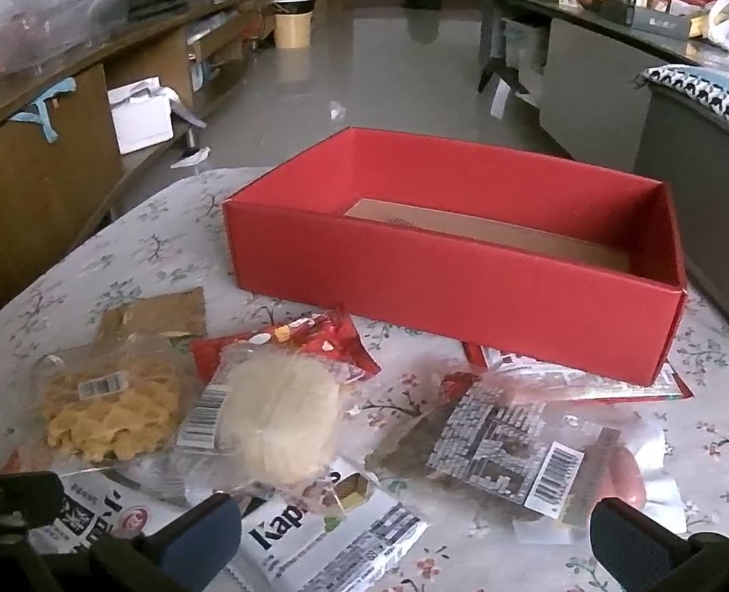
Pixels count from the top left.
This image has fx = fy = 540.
Depth reading at point (595, 75)? Round it. Reply in plain English.
From the viewpoint of this photo, point (595, 75) is 88 centimeters away.
point (214, 136) further from lens than point (448, 201)
Answer yes or no.
Yes
How far would I have to move to get from point (413, 276) to point (283, 341) in a straight line? Round it. Reply in plain English.
The direct distance between point (413, 276) and point (283, 341) works out to 9 centimeters.
So how far away from us is point (640, 27) in this picture? Round it. Reply in plain English.
Point (640, 27) appears at a camera distance of 81 centimeters.
Determine whether point (283, 341) is positioned at a distance of less than 70 centimeters from the camera. Answer yes or no.
Yes
